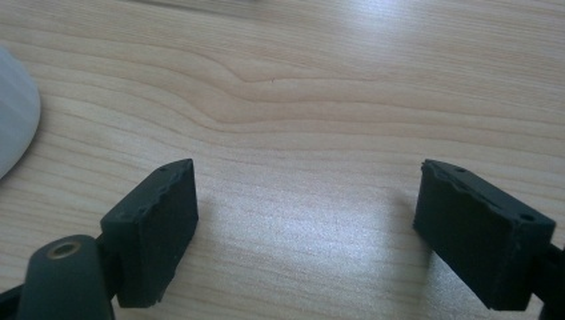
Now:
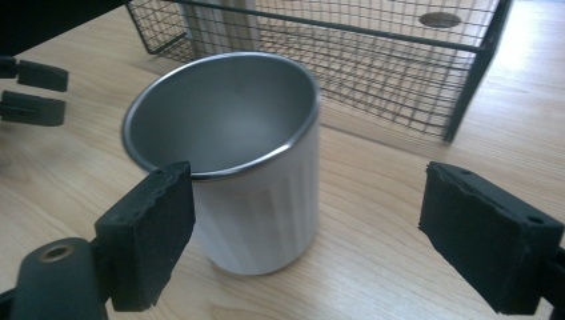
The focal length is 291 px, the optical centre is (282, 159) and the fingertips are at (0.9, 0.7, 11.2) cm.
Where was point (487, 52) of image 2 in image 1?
out of view
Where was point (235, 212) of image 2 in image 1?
out of view
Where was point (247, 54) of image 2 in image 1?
out of view
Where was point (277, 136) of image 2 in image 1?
out of view
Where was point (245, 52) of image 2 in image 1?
out of view
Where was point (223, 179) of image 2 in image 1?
out of view
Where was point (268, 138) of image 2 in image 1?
out of view
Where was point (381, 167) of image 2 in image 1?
[164, 36]
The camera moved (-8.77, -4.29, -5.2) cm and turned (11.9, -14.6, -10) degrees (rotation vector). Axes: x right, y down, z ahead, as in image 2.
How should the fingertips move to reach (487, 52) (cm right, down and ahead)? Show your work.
Same point in image 1: out of view, so can't triangulate
Depth by eye ≈ 17.3 cm
Right of the camera = (x − centre x) × depth / focal length = (487 − 282) × 17.3 / 291 = 12.2 cm
Down from the camera = (y − centre y) × depth / focal length = (52 − 159) × 17.3 / 291 = -6.4 cm
Offset = (right, down, depth) − fingertips = (12.2, -6.4, 17.3) − (0.9, 0.7, 11.2) = (11.3, -7.1, 6.1) cm
If I closed now, would that point be between the fingertips? no
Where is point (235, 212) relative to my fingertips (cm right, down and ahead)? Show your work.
Same point in image 1: out of view, so can't triangulate
Depth by eye ≈ 12.3 cm
Right of the camera = (x − centre x) × depth / focal length = (235 − 282) × 12.3 / 291 = -2.0 cm
Down from the camera = (y − centre y) × depth / focal length = (212 − 159) × 12.3 / 291 = 2.2 cm
Offset = (right, down, depth) − fingertips = (-2.0, 2.2, 12.3) − (0.9, 0.7, 11.2) = (-2.9, 1.5, 1.1) cm
If I closed now, would that point be between the fingertips? no
